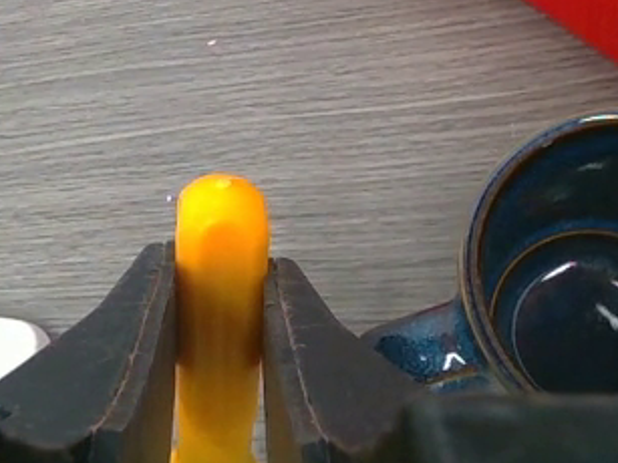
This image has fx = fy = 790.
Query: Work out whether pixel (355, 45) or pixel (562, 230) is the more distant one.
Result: pixel (355, 45)
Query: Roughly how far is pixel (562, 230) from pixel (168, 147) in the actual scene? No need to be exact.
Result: 127 millimeters
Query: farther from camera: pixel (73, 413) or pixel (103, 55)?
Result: pixel (103, 55)
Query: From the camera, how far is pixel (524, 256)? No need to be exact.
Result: 209 millimeters
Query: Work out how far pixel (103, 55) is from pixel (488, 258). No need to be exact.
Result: 169 millimeters
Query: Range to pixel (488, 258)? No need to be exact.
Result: 170 millimeters
